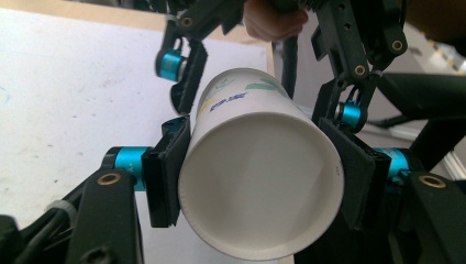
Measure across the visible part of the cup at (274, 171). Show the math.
True size ≈ 5.1 cm
Edges: (189, 148), (342, 189)
Size in pixels = √((342 − 189)² + (189 − 148)²) = 158 px
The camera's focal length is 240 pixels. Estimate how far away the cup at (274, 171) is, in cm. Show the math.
Distance from the camera = focal length × true size ÷ size in pixels = 240 × 5.1 ÷ 158 = 7.7 cm
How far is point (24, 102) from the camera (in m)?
0.269
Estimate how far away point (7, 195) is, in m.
0.198
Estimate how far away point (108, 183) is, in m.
0.066
